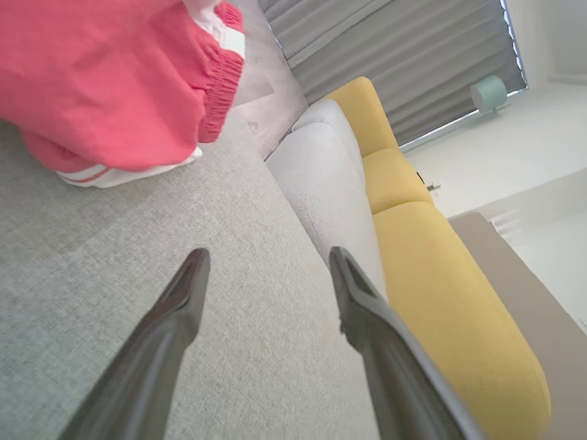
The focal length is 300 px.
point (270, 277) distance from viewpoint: 27 centimetres
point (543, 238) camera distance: 178 centimetres
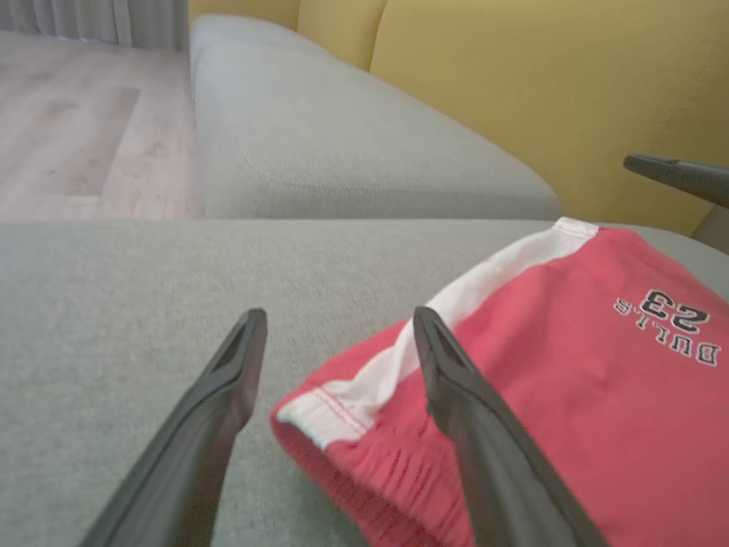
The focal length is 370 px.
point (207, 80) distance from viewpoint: 91 centimetres
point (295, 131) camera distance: 54 centimetres
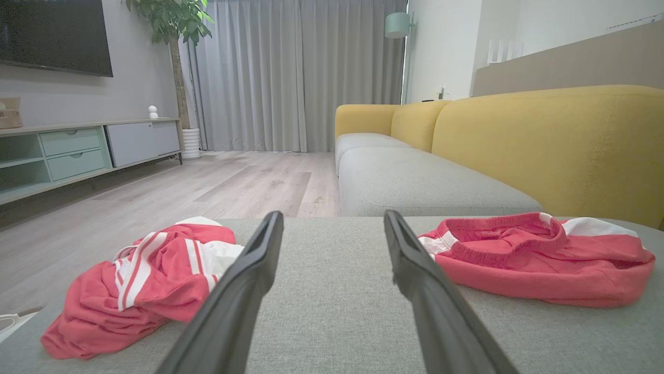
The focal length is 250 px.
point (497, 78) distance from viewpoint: 151 centimetres
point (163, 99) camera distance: 292 centimetres
